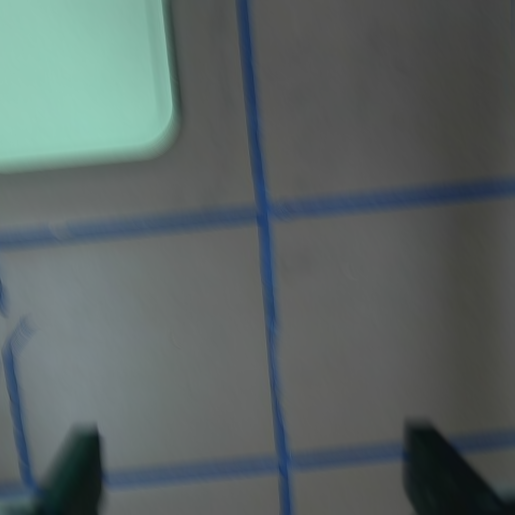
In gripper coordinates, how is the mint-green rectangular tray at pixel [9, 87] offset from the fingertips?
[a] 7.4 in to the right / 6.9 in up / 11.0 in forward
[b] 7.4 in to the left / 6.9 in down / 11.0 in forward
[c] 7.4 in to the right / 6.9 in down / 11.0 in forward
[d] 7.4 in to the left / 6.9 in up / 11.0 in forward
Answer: [d] 7.4 in to the left / 6.9 in up / 11.0 in forward
